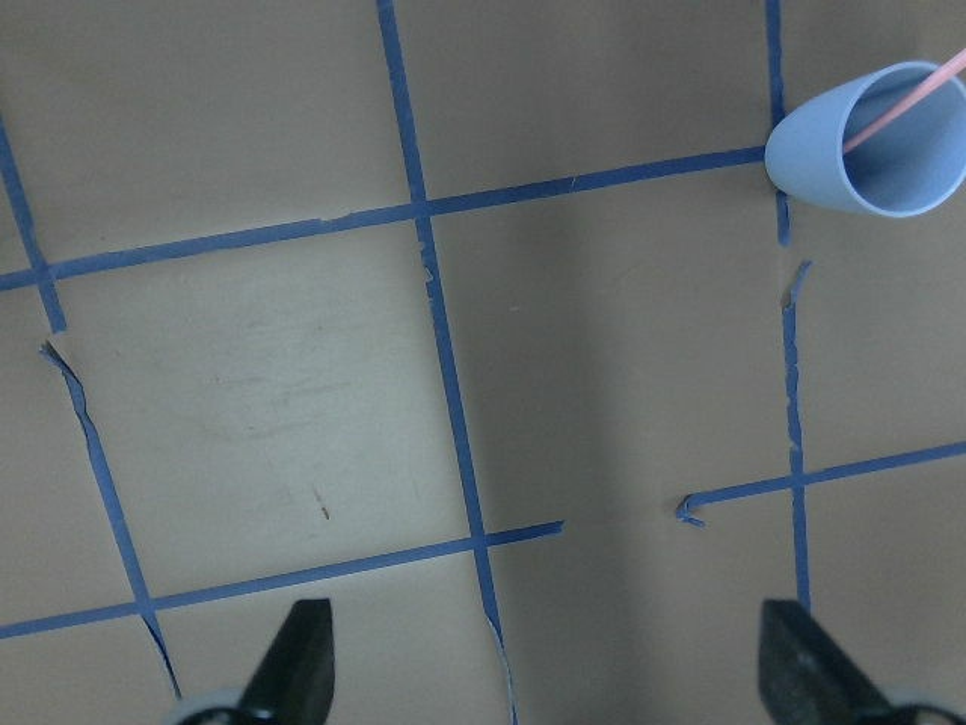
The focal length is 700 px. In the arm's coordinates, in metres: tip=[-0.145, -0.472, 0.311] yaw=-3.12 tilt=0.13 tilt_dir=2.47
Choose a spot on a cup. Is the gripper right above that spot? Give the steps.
Cup: at (876, 144)
Spot straight below the gripper: (460, 357)
Error right in the picture ≈ 0.262 m
Error up in the picture ≈ 0.133 m
Picture right, in the arm's axes = (cos(yaw), sin(yaw)) = (cos(-3.12), sin(-3.12)) = (-1.000, -0.022)
Picture up, in the arm's axes = (-sin(yaw), cos(yaw)) = (0.022, -1.000)
Move = error right * picture right + error up * picture up = 0.262 * (-1.000, -0.022) + 0.133 * (0.022, -1.000) = (-0.259, -0.139) m
New position = tip + move = (-0.145, -0.472) + (-0.259, -0.139) = (-0.404, -0.611) m
Distance to move = sqrt((-0.259)^2 + (-0.139)^2) = 0.294 m
Lined up (within 0.02 m)? 0.294 >= 0.02, so no
